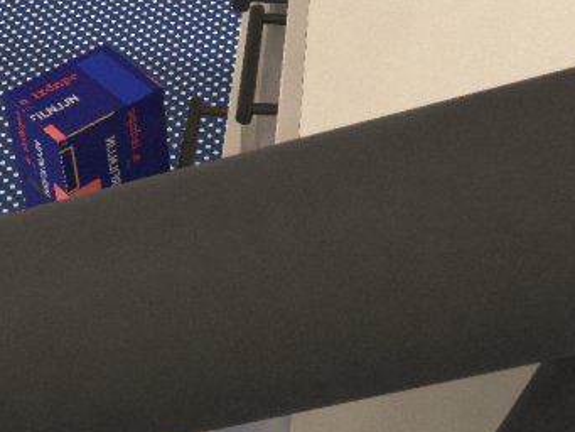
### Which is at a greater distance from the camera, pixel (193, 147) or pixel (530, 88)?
pixel (193, 147)

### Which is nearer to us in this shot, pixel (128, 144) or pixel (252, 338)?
pixel (252, 338)

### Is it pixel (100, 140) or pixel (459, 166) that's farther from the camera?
pixel (100, 140)

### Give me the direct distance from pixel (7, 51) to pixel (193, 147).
approx. 39.9 centimetres

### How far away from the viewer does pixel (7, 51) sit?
approx. 116.3 centimetres

